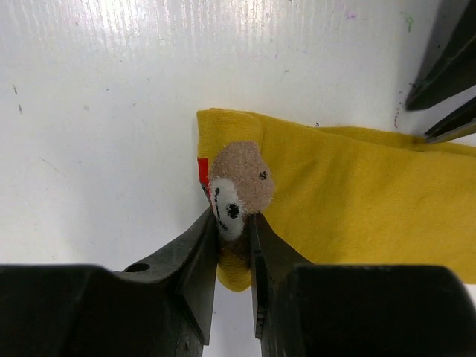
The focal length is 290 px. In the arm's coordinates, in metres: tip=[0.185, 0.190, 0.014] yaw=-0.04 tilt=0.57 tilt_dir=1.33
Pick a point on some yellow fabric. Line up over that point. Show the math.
Yellow fabric: pixel (366, 196)
Spot straight below the gripper: (233, 213)
Offset right in the picture ≈ 0.074 m
Offset up in the picture ≈ 0.003 m
Picture right, in the arm's axes = (cos(yaw), sin(yaw)) = (cos(-0.04), sin(-0.04)) = (0.999, -0.040)
Picture up, in the arm's axes = (-sin(yaw), cos(yaw)) = (0.040, 0.999)
Move = offset right * picture right + offset up * picture up = 0.074 * (0.999, -0.040) + 0.003 * (0.040, 0.999) = (0.074, 0.000) m
New position = tip + move = (0.185, 0.190) + (0.074, 0.000) = (0.259, 0.190) m
Distance to move = sqrt(0.074^2 + 0.000^2) = 0.074 m
Lined up already (within 0.02 m)? 0.074 >= 0.02, so no
